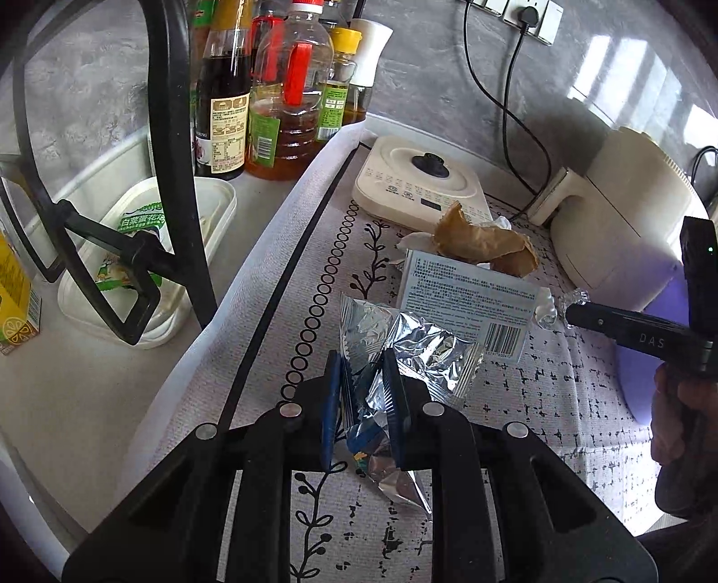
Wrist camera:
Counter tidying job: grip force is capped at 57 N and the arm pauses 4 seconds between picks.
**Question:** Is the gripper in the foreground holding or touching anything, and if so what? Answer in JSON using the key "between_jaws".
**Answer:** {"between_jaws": "shiny silver packet"}

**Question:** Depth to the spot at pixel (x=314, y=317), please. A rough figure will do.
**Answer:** 8 in

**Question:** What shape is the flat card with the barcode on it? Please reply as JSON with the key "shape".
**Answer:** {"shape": "rectangular"}

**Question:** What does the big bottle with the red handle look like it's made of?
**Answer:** Clear plastic

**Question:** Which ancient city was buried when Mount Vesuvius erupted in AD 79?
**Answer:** Pompeii was buried by the eruption of Mount Vesuvius in AD 79.

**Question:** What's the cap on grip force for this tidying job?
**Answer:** 57 N

